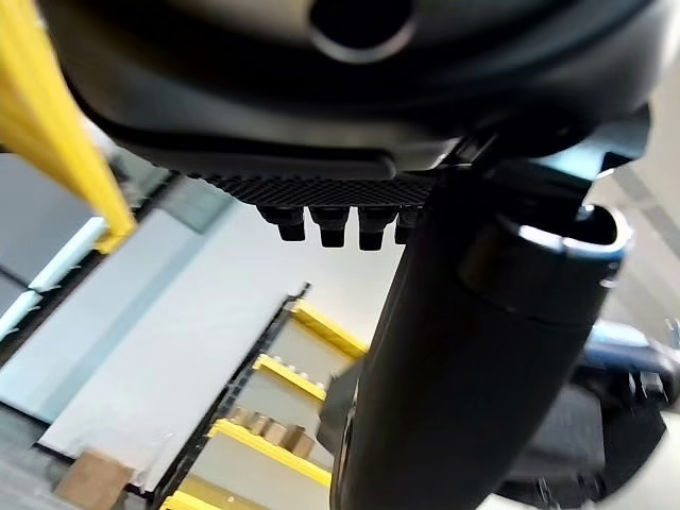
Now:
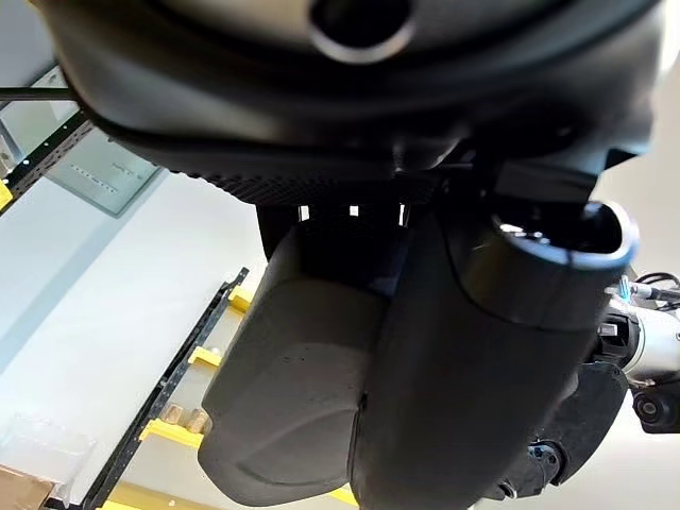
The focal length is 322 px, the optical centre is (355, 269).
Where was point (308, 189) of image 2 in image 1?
on the gripper
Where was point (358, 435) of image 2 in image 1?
on the gripper
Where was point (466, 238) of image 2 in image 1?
on the gripper
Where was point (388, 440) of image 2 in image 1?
on the gripper
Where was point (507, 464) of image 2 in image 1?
on the gripper
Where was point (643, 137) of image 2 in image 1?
on the gripper
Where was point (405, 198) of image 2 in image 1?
on the gripper
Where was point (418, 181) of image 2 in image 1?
on the gripper
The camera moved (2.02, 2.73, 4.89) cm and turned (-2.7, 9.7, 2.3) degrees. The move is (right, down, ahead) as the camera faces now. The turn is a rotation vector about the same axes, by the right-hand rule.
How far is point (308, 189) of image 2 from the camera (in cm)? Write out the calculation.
In image 1: it moves with the camera, so can't triangulate
Depth ≈ 7.2 cm
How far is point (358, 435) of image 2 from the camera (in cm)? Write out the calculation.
In image 1: it moves with the camera, so can't triangulate
Depth ≈ 8.7 cm
